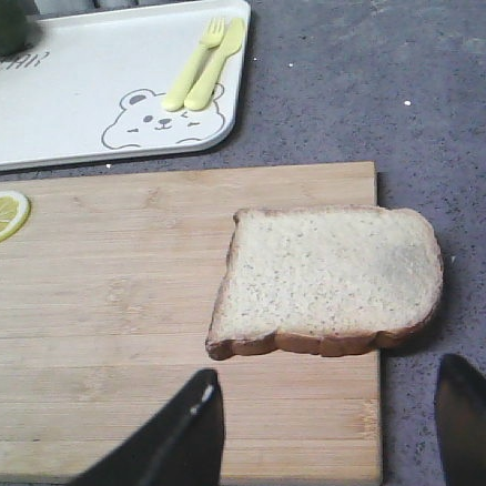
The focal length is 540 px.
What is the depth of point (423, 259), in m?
0.337
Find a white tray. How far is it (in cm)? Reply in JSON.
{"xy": [78, 99], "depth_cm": 55.3}
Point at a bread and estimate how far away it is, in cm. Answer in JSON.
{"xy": [337, 280], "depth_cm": 33.5}
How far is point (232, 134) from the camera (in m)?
0.495
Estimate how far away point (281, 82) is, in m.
0.541
